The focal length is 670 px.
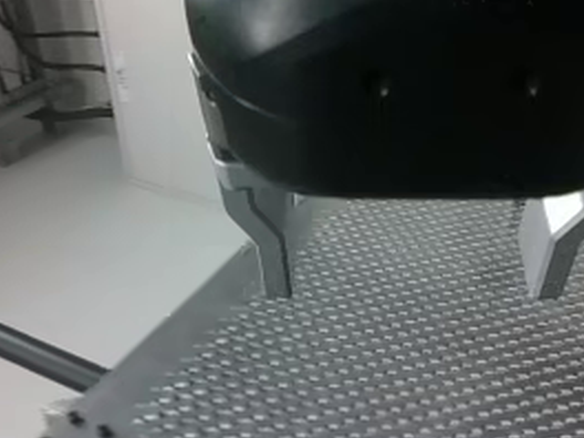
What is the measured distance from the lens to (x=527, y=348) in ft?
2.052

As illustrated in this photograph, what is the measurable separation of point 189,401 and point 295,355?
104mm

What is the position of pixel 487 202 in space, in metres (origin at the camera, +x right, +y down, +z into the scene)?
(0.250, -0.022, 0.841)

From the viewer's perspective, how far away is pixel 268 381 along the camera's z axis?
0.597m

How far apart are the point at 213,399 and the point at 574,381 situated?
325mm

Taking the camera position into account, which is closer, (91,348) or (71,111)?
(91,348)

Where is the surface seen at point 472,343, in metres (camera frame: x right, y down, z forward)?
(0.173, 0.121, 0.631)

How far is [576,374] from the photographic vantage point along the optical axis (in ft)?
1.953

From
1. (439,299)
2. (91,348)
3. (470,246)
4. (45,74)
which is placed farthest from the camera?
(45,74)

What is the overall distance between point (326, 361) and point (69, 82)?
7.065ft

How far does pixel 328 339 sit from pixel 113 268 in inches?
54.48

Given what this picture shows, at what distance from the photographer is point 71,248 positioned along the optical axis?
1.995 m

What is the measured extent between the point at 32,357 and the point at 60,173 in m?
1.773

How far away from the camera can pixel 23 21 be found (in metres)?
2.409

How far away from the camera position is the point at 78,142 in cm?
251.9

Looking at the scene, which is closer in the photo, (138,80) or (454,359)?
(454,359)

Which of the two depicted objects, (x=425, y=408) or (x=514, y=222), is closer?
(x=425, y=408)

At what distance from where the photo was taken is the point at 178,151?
2.034m

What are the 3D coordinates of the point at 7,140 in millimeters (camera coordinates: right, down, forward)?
(-960, -264, 2429)

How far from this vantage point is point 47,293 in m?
1.839

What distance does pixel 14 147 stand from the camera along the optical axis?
2438 millimetres

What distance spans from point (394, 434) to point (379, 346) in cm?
10.3

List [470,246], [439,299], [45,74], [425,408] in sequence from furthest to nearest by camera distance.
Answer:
[45,74] → [470,246] → [439,299] → [425,408]
